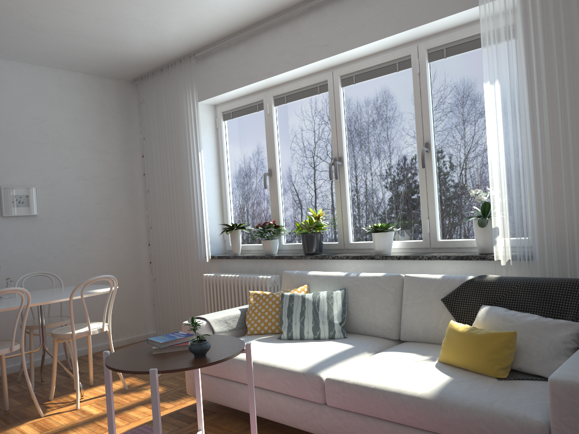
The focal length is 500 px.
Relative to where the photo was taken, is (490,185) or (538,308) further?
(490,185)

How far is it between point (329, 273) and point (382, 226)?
51 centimetres

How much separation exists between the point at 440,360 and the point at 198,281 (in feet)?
9.68

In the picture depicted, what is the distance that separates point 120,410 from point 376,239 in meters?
2.15

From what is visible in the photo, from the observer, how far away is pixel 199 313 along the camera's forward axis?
499cm

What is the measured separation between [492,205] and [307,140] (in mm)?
1822

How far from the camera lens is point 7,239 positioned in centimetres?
464

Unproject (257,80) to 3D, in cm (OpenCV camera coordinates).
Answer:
(-28, -126, 435)

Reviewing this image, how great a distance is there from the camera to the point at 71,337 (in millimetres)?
3626

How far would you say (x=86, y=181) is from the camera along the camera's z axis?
521 cm

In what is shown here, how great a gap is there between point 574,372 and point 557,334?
1.51ft

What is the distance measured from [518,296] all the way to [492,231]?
24.0 inches

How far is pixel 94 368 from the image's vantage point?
4.56 m

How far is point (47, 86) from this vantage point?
16.3 feet

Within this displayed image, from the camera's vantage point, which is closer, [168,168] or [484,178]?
[484,178]

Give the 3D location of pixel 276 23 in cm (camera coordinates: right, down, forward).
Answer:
(-11, -168, 416)

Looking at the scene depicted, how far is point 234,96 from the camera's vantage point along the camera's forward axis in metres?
4.80

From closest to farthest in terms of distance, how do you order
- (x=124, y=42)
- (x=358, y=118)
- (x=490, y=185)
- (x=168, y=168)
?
1. (x=490, y=185)
2. (x=358, y=118)
3. (x=124, y=42)
4. (x=168, y=168)

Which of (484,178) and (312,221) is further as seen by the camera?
(312,221)

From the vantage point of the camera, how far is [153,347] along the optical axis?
2253 mm

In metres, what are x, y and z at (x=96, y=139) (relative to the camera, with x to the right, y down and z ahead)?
(-2.04, -0.92, 5.30)

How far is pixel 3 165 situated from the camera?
182 inches

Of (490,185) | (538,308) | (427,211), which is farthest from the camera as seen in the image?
(427,211)
